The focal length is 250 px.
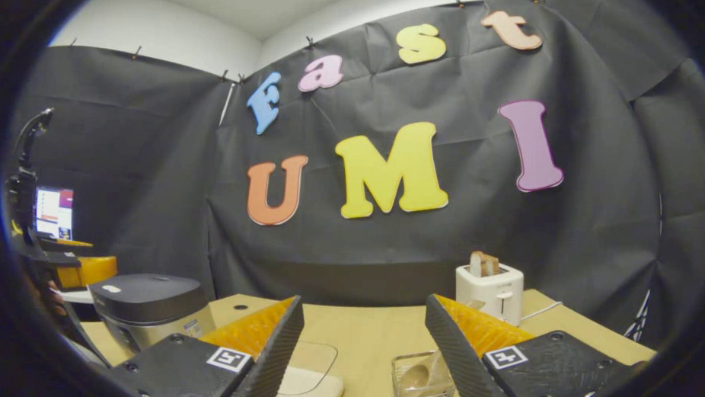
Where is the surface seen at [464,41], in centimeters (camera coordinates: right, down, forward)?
(43.6, -71.9, 74.2)

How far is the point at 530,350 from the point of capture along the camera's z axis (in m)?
0.059

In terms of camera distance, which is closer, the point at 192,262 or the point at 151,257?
the point at 151,257

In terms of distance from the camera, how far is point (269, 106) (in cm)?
117.9

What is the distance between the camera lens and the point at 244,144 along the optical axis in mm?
1212

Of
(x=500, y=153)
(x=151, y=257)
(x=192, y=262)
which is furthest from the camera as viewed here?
(x=192, y=262)

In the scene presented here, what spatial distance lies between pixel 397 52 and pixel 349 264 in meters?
0.969

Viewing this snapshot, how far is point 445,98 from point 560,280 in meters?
0.766

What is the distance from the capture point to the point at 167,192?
39.52 inches

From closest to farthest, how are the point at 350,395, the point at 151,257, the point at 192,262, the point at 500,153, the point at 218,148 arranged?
the point at 350,395 < the point at 500,153 < the point at 151,257 < the point at 192,262 < the point at 218,148

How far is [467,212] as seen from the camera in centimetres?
65.3

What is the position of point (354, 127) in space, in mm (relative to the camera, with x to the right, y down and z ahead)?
(7, -298, 894)

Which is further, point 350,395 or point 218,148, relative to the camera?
point 218,148

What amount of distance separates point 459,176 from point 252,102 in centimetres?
120.8

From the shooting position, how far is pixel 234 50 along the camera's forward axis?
1.963 meters

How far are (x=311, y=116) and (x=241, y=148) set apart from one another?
457mm

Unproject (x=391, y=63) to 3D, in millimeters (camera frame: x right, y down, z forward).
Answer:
(155, -626, 879)

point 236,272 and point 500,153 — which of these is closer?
point 500,153

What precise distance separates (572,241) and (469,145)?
0.466 m

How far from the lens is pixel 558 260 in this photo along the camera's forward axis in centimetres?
53.0

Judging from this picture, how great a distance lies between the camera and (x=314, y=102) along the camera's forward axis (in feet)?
3.382

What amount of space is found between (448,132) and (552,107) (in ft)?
1.236

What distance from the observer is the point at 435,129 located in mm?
737
